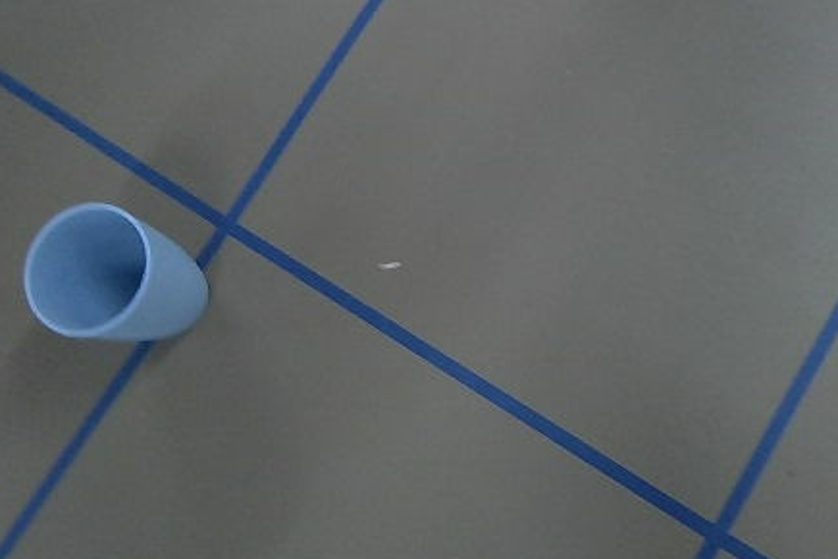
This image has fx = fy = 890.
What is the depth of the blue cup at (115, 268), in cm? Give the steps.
Actual span ~ 8.1 cm
Endpoints: (115, 207), (115, 340)
Apparent span = 340 - 207 = 133 px
Distance = focal length * actual span / apparent span = 890 * 8.1 / 133 = 54.2 cm
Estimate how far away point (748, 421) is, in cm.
56.5
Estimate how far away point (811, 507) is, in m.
0.548
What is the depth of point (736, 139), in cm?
61.3
